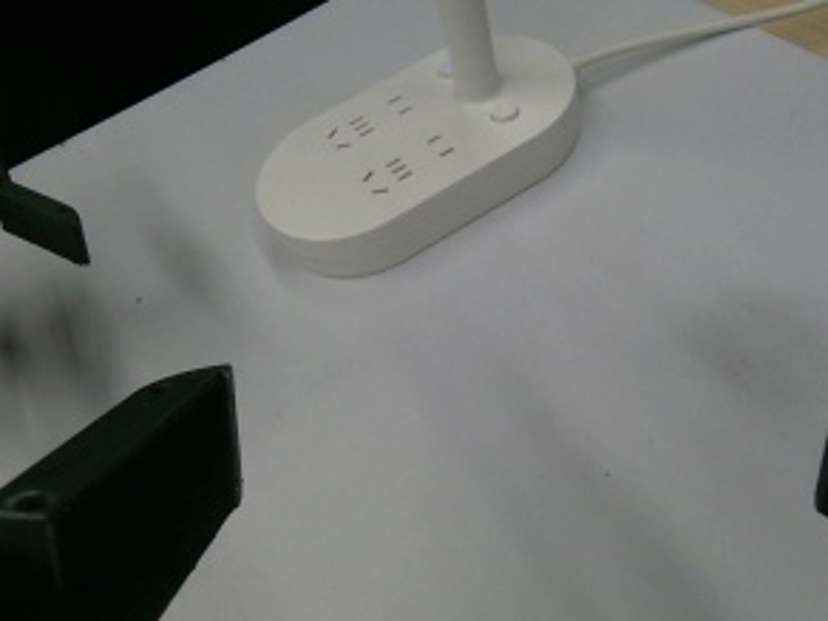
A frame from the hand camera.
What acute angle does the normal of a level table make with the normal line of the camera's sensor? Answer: approx. 39°
